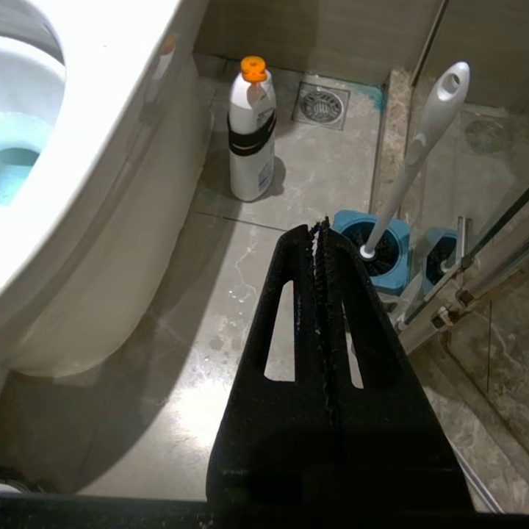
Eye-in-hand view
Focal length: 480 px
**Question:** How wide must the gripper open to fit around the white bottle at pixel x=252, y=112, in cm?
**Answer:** roughly 6.4 centimeters

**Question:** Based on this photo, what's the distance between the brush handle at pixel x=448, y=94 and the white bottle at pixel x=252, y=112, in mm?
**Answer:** roughly 313 millimeters

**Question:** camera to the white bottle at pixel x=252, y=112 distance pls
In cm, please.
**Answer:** roughly 62.6 centimeters

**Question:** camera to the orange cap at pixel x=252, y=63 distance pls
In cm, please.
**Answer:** roughly 57.9 centimeters

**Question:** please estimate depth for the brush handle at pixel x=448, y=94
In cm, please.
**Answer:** roughly 36.5 centimeters

